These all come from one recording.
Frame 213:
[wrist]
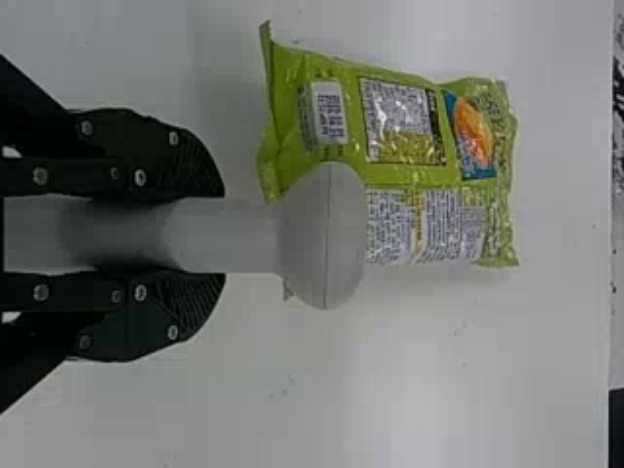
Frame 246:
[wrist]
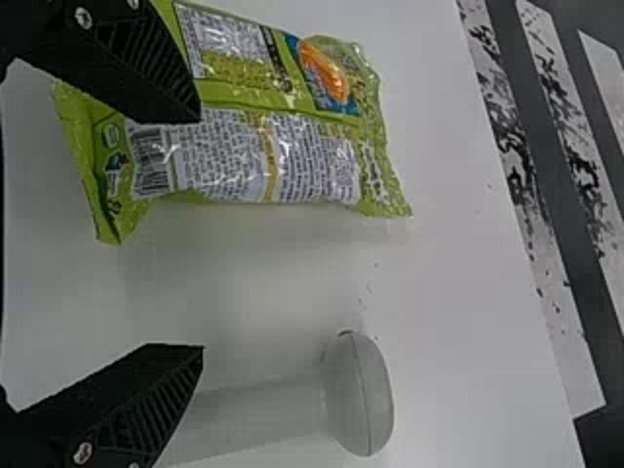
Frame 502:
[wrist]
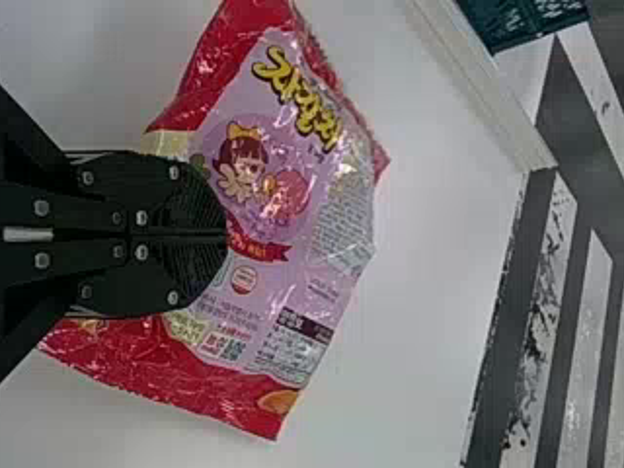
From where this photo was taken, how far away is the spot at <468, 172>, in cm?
46.7
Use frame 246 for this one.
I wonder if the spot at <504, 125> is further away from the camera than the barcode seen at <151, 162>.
yes
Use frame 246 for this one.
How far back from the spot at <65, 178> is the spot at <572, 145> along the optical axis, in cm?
188.3
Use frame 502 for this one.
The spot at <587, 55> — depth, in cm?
288.4
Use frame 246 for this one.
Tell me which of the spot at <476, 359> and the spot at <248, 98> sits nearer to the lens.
spot at <248, 98>
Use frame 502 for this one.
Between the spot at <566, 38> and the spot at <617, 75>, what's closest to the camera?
spot at <566, 38>
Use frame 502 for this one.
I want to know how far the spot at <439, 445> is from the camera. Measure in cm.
41.4
